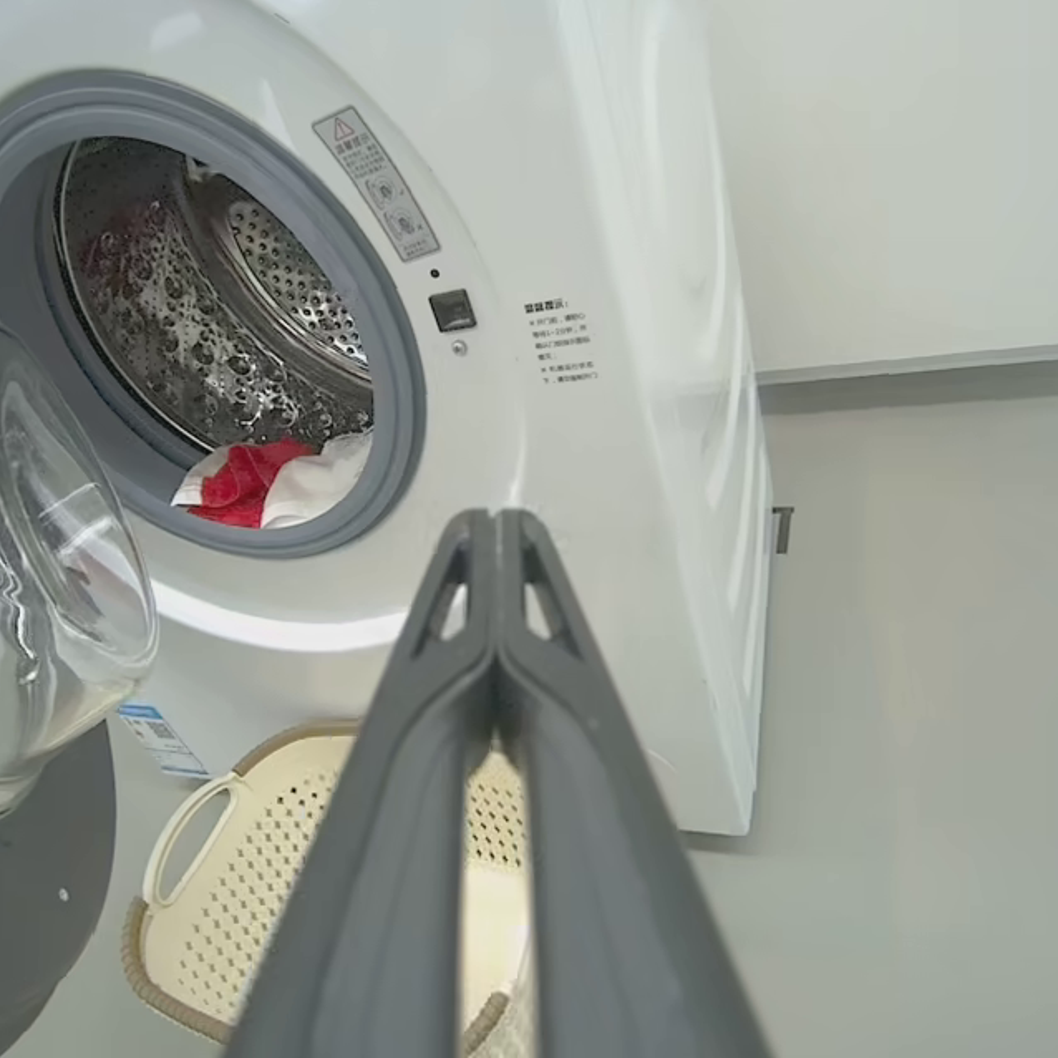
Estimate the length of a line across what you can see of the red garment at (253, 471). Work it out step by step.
Physical size ≈ 7.4 cm
Opposite edges: (218, 521), (274, 443)
Size in the image = sqrt((274 - 218)^2 + (521 - 443)^2) = 96 px
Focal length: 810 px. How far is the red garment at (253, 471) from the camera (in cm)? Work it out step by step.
Distance from the camera = focal length * physical size / size in the image = 810 * 7.4 / 96 = 62.4 cm
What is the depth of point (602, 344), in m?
0.401
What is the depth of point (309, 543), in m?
0.566
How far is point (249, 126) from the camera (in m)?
0.396
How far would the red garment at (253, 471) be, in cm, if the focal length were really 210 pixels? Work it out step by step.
Distance from the camera = focal length * physical size / size in the image = 210 * 7.4 / 96 = 16.2 cm
